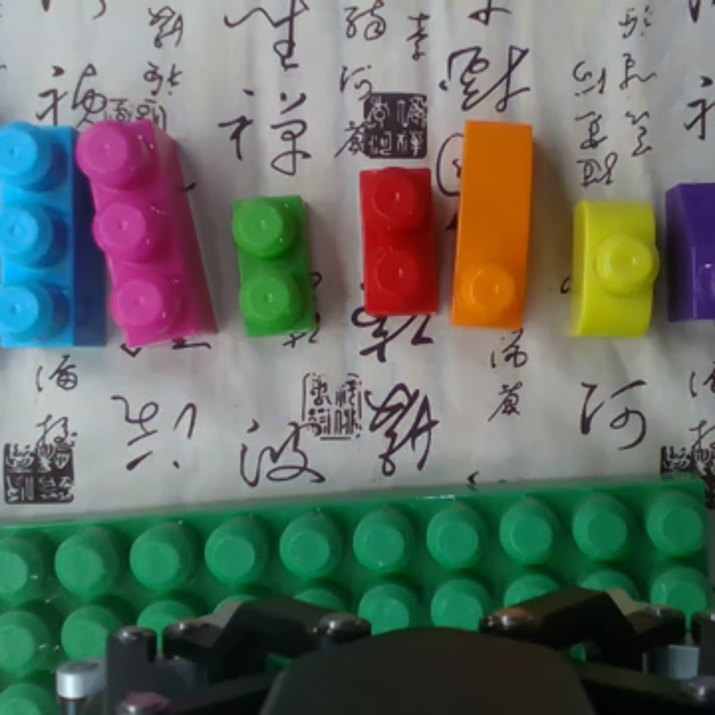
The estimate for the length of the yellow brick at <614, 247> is 2.3 inches.
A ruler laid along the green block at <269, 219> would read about 2.3 inches.
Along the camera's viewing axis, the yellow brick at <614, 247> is 14.6 inches out.
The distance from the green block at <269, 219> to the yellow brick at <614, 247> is 5.8 inches.
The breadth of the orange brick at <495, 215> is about 1.2 inches.
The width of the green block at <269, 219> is 1.2 inches.
